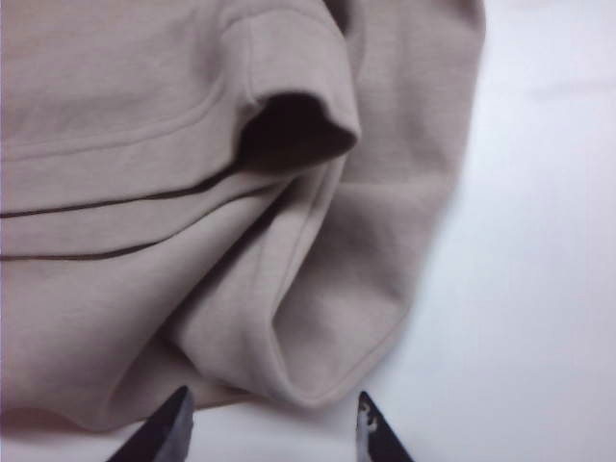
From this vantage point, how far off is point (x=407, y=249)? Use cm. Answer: 13.1 cm
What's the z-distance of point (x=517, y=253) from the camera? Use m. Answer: 0.124 m
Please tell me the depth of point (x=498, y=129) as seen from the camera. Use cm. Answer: 13.0 cm
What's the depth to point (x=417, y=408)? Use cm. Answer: 12.5 cm
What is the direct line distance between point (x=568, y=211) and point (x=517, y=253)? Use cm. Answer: 1.8 cm
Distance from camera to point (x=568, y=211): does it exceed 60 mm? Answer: yes
